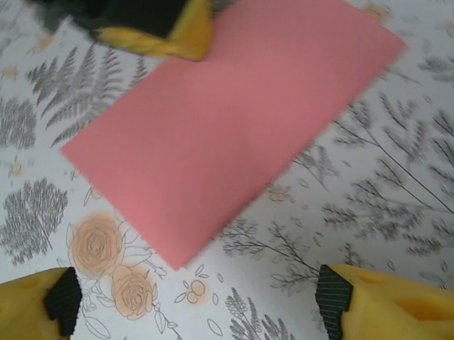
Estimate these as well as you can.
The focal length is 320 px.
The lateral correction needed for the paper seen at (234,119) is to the right.
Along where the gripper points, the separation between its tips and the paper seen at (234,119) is 13.2cm.
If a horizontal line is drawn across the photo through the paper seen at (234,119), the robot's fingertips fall below it.
